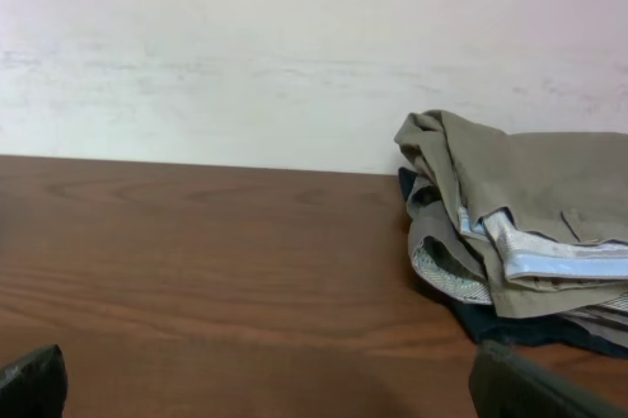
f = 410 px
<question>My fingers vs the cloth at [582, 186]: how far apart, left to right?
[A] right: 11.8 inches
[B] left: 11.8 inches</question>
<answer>[A] right: 11.8 inches</answer>
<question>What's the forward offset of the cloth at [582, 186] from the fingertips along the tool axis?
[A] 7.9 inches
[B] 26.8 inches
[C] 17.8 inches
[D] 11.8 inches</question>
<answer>[D] 11.8 inches</answer>
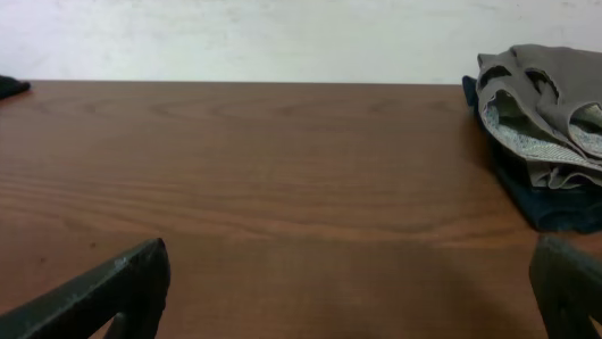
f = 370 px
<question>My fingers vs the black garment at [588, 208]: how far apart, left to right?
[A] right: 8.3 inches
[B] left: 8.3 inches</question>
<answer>[A] right: 8.3 inches</answer>
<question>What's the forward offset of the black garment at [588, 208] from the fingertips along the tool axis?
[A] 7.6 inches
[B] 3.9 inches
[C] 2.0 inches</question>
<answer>[A] 7.6 inches</answer>
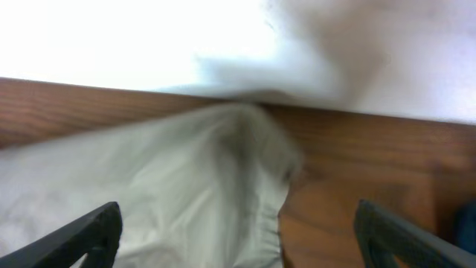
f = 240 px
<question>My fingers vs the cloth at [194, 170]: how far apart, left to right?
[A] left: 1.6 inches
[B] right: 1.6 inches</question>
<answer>[A] left: 1.6 inches</answer>
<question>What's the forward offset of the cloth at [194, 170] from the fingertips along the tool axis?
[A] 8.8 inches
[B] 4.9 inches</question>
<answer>[B] 4.9 inches</answer>
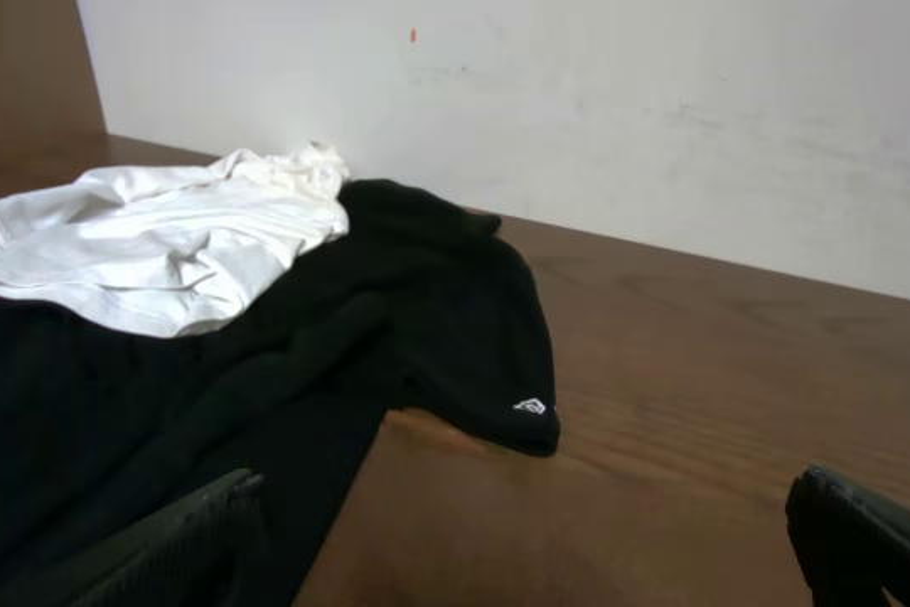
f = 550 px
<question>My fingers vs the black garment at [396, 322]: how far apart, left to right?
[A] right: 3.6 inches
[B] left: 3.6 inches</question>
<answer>[B] left: 3.6 inches</answer>
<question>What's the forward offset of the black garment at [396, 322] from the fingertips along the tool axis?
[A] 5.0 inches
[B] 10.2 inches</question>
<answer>[B] 10.2 inches</answer>
